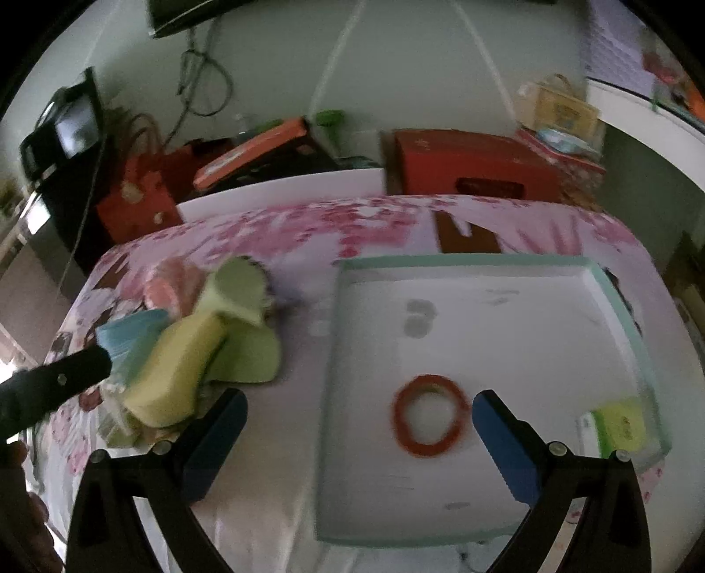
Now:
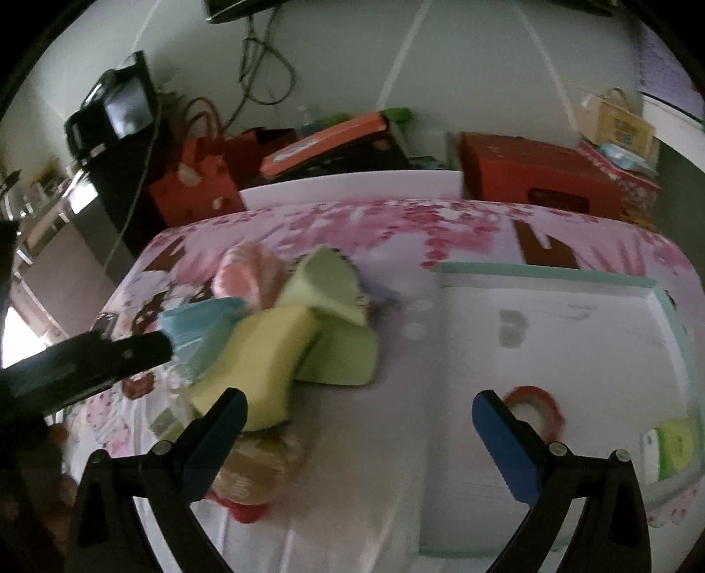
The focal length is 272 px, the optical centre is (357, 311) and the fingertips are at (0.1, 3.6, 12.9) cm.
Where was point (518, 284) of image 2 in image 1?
[428, 274]
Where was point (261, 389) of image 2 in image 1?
[170, 389]
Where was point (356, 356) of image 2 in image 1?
[261, 355]
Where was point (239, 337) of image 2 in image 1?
[160, 345]
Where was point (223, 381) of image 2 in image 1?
[145, 385]
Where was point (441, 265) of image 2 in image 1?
[347, 262]
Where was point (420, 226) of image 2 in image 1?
[337, 226]
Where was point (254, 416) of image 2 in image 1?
[165, 414]
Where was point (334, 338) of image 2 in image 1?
[242, 340]
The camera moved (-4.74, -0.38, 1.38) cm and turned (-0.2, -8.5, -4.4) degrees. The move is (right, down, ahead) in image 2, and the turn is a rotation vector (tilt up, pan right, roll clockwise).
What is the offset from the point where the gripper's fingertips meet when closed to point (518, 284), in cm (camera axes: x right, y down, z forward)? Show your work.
In image 1: (428, 274)
Lens distortion: too large to triangulate
Depth ~ 22.8 cm
Right of the camera ~ 15.5 cm
Down from the camera ~ -2.5 cm
Offset = (right, down, depth) - fingertips = (15.5, -2.5, 22.8) - (0.1, 3.6, 12.9) = (15.4, -6.1, 9.9) cm
Would the fingertips close on that exact spot? no
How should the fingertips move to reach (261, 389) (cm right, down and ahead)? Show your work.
In image 1: (170, 389)
Lens distortion: too large to triangulate
Depth ~ 13.2 cm
Right of the camera ~ -5.0 cm
Down from the camera ~ 4.1 cm
Offset = (right, down, depth) - fingertips = (-5.0, 4.1, 13.2) - (0.1, 3.6, 12.9) = (-5.1, 0.5, 0.3) cm
Would the fingertips close on that exact spot? no
